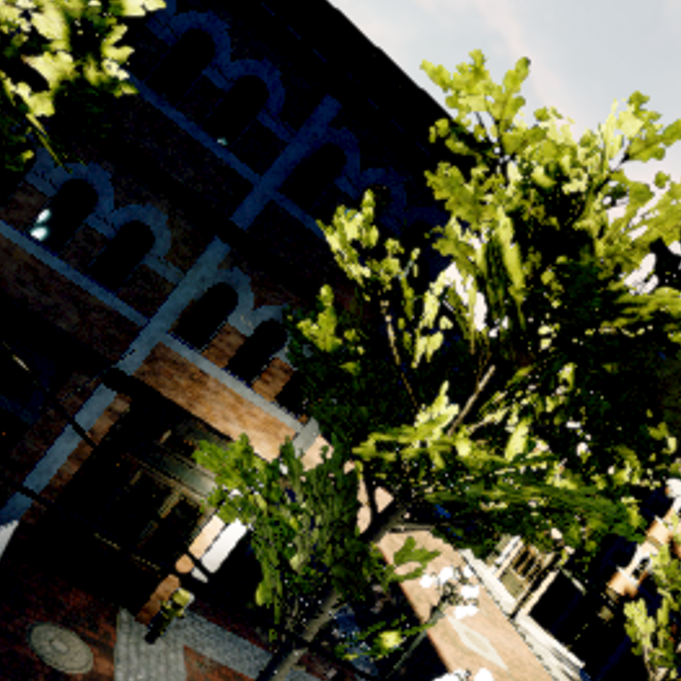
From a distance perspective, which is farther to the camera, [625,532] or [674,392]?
[625,532]

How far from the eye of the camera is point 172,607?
13.9 m

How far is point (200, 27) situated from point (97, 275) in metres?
4.04

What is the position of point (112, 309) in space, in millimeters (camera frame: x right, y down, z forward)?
(-3380, -466, 13269)

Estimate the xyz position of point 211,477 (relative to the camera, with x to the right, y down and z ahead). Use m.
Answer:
(-2.05, 2.29, 14.19)

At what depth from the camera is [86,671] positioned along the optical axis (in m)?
12.2

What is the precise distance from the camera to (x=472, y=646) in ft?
87.4

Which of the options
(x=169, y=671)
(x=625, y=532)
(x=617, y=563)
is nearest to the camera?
(x=625, y=532)

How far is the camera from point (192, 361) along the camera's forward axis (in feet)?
44.3

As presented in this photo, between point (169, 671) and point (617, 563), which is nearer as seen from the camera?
point (169, 671)

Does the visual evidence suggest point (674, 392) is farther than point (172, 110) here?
No

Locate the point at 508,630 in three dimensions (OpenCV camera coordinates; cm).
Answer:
(675, 1144, 3201)

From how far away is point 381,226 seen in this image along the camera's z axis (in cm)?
1372

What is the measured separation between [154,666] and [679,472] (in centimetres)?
2519

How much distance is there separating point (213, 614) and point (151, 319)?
649 cm

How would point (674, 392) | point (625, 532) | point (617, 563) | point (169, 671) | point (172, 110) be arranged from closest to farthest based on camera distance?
point (674, 392) → point (625, 532) → point (172, 110) → point (169, 671) → point (617, 563)

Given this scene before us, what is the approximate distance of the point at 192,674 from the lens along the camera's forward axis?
13969mm

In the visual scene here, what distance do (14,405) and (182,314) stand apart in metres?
3.29

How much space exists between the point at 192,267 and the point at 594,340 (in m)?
6.51

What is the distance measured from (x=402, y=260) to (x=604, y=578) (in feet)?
93.6

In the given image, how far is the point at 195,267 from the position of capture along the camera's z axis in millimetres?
13127

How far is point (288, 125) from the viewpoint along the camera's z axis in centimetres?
1304

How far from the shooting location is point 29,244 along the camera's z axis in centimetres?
1277
